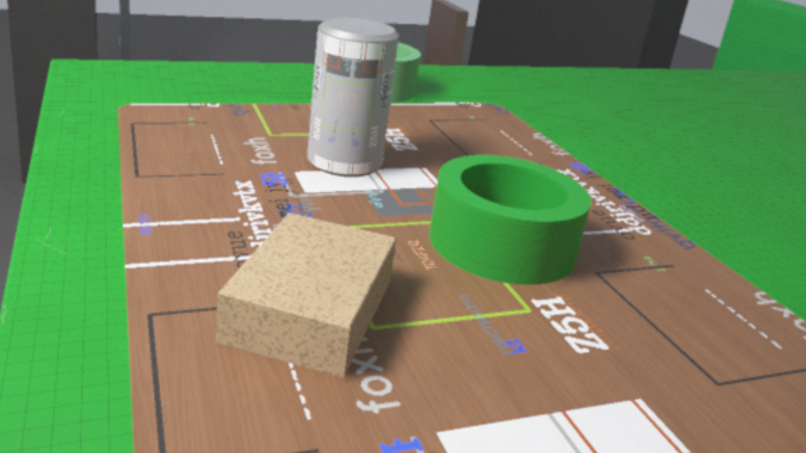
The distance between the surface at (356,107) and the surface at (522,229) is 18.0 cm.
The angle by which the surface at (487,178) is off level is 90°.
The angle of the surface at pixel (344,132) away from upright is 0°.
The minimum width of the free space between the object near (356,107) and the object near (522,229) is 8.2 cm.
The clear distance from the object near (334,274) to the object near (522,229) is 5.2 cm.
